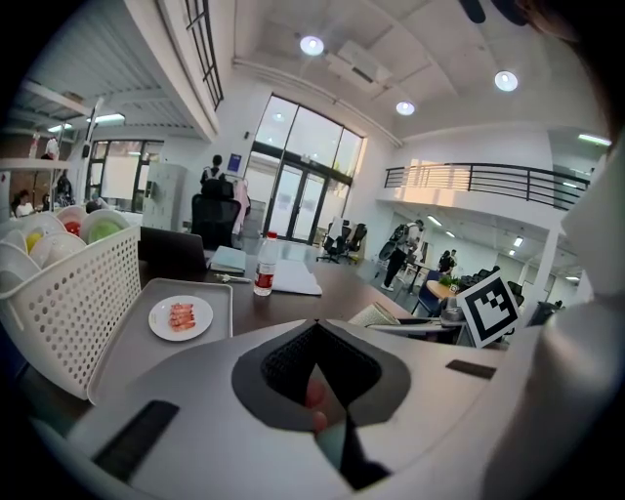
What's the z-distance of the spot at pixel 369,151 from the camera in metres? 4.42 m
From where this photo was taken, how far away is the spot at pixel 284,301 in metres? 0.49 m
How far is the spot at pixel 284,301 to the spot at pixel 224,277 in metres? 0.24 m
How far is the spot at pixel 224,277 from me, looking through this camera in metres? 0.49 m
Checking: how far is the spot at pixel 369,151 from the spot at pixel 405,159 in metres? 1.30 m
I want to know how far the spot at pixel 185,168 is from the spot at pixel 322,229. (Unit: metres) 4.28 m
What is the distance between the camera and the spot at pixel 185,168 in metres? 2.55 m
